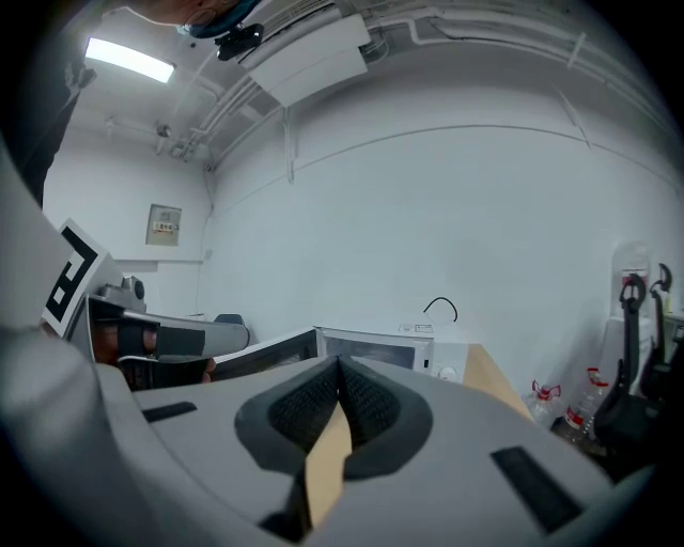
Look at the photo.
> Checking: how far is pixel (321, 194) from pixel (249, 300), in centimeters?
It's about 117.6 cm.
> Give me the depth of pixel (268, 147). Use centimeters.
Looks like 139.8 cm.
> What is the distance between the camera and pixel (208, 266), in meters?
Pixel (208, 266) sits about 1.869 m away.
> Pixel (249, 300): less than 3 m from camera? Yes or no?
yes
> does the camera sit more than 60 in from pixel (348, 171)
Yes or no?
no
